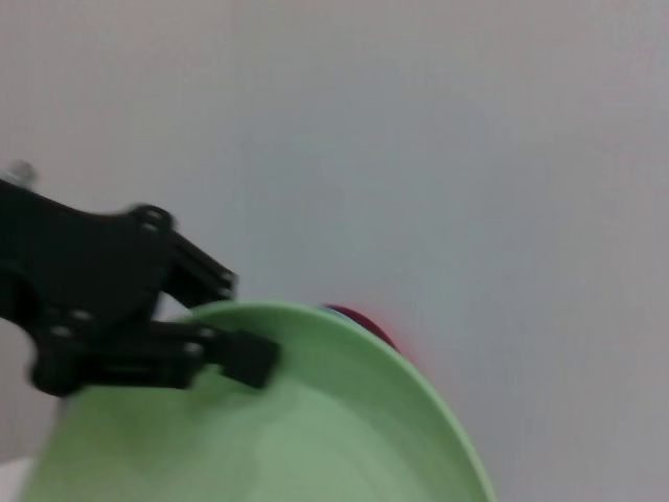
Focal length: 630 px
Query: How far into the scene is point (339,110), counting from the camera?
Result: Roughly 20.0 in
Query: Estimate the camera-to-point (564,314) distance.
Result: Roughly 16.1 in
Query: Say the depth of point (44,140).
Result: Roughly 25.9 in
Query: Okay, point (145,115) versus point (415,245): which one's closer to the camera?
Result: Point (415,245)
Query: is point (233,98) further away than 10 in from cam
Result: Yes
